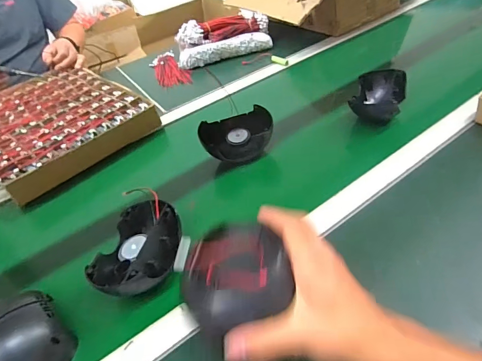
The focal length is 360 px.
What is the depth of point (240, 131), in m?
0.612
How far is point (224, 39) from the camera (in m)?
0.980
